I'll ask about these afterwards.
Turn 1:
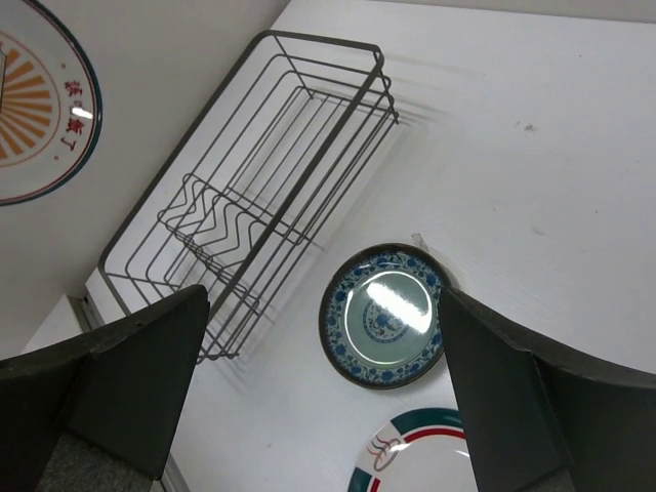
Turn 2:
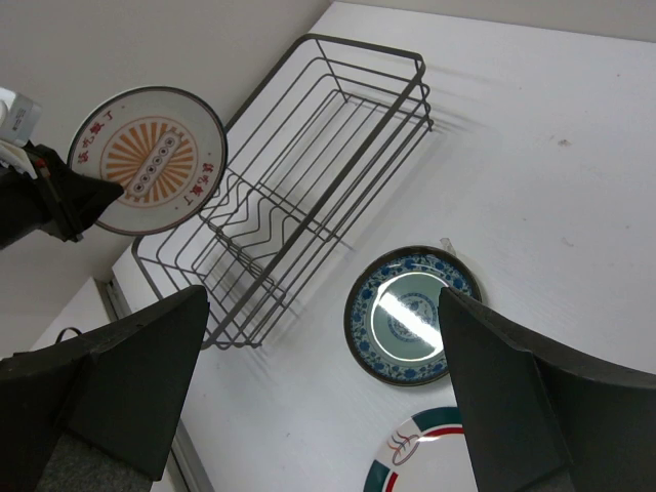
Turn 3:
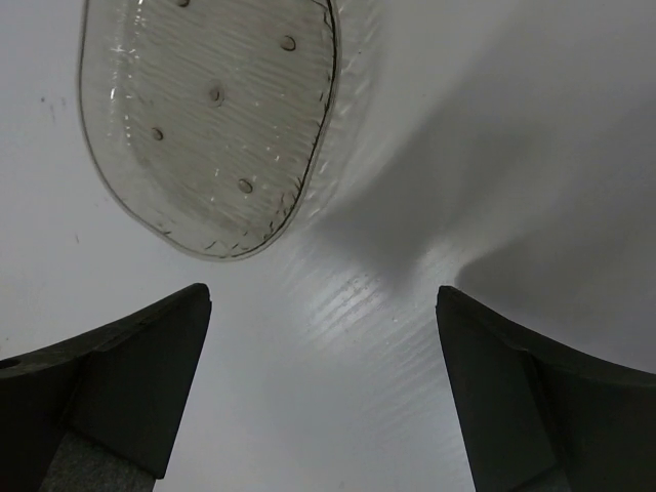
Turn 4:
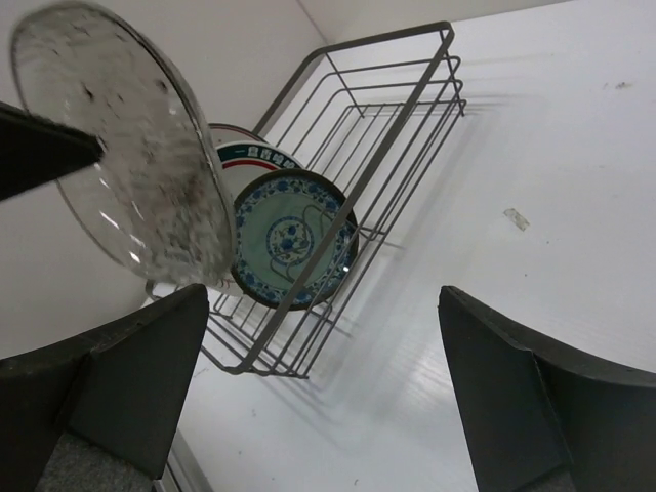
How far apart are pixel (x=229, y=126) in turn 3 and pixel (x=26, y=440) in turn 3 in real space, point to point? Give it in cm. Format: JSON {"result_cm": 15.4}
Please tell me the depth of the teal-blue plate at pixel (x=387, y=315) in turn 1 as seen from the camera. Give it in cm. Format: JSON {"result_cm": 42.0}
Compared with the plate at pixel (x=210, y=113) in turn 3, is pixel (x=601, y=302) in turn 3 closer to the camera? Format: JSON {"result": true}
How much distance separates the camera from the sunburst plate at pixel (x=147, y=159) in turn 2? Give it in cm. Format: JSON {"result_cm": 48.4}
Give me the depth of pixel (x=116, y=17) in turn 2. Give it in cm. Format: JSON {"result_cm": 63.0}
